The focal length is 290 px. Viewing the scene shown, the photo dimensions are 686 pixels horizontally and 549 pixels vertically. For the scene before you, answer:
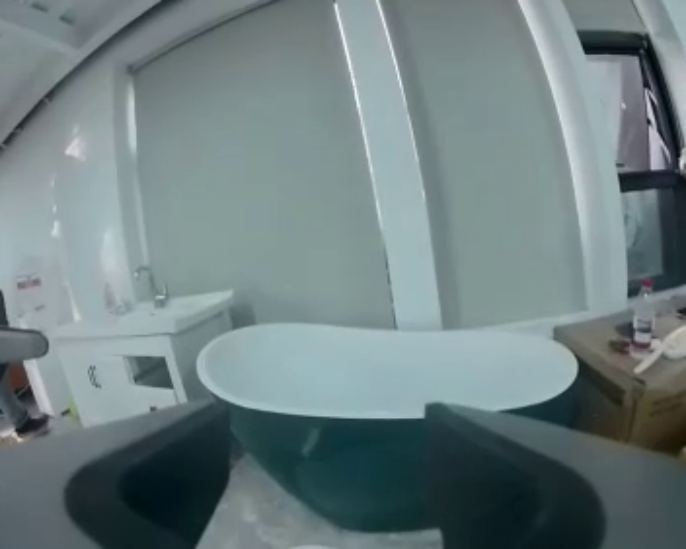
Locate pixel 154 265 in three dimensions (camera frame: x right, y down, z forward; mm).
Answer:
(-1274, -50, 1769)

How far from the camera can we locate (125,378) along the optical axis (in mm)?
1136

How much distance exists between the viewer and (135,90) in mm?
1632

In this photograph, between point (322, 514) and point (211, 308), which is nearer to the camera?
point (322, 514)

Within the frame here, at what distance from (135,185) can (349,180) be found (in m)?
1.494

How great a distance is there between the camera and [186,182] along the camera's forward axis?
1641 mm

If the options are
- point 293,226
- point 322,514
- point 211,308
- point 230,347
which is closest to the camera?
point 322,514

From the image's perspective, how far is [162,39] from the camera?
1468mm

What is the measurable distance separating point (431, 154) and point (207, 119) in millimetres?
1335

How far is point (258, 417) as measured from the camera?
733 mm

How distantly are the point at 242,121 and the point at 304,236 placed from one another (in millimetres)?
784

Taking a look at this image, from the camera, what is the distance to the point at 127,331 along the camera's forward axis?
108.1 centimetres

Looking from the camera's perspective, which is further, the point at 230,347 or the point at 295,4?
the point at 295,4

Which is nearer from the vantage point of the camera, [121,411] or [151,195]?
[121,411]

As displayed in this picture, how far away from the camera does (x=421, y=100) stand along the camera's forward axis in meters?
1.341

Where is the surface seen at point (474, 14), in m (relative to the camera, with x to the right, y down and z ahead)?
(0.744, -1.389, 1.205)

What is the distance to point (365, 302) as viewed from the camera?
153.8 cm

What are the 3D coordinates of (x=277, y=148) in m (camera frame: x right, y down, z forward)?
(-0.353, -0.693, 1.508)

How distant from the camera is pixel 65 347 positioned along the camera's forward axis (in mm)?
1204

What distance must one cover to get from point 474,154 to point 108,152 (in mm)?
2259

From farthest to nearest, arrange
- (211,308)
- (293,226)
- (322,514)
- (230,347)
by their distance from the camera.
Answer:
(293,226)
(211,308)
(230,347)
(322,514)

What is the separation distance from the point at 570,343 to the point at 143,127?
265.2 centimetres

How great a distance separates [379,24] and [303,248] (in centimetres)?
123.3
